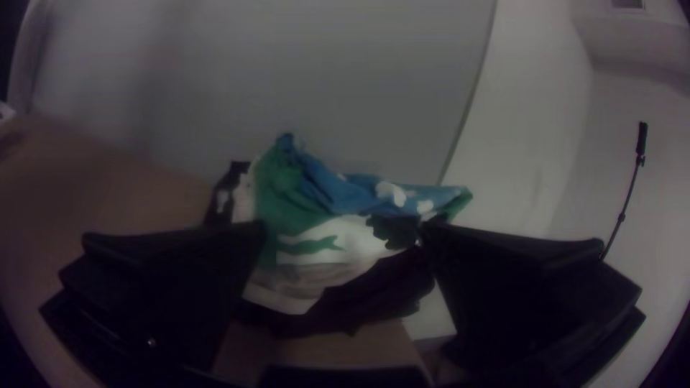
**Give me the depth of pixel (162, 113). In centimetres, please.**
56.5 centimetres.

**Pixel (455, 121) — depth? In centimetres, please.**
75.5 centimetres.

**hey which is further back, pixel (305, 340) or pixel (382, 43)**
Pixel (382, 43).

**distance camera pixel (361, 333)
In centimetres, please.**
27.9 centimetres.

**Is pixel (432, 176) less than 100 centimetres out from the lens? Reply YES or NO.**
YES.

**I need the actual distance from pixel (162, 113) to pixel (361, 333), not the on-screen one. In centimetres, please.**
73.3 centimetres.

